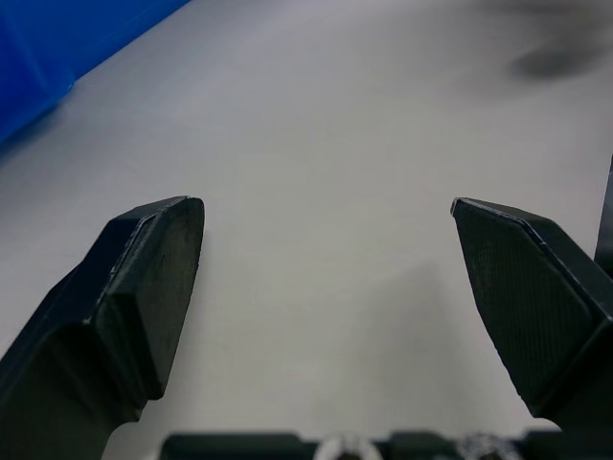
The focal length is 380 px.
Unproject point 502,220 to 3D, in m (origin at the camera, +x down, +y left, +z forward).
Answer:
(-0.002, -0.039, 0.075)

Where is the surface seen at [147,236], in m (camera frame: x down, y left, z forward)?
(0.001, 0.028, 0.066)

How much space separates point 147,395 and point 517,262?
0.072m

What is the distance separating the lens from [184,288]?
8.4 cm

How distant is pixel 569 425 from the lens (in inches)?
2.42

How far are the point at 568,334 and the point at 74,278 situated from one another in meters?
0.078

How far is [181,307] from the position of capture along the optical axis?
82 millimetres

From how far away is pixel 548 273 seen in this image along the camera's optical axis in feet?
0.204

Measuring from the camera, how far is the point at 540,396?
64mm

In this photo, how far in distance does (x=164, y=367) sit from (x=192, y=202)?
0.133 ft

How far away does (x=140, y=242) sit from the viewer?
0.210 ft

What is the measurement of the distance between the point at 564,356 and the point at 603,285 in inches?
0.50

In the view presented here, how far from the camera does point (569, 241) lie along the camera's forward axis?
0.218 feet

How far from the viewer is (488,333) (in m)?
0.080

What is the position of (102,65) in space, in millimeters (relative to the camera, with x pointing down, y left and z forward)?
(-82, 102, 186)

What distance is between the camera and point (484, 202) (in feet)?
0.287
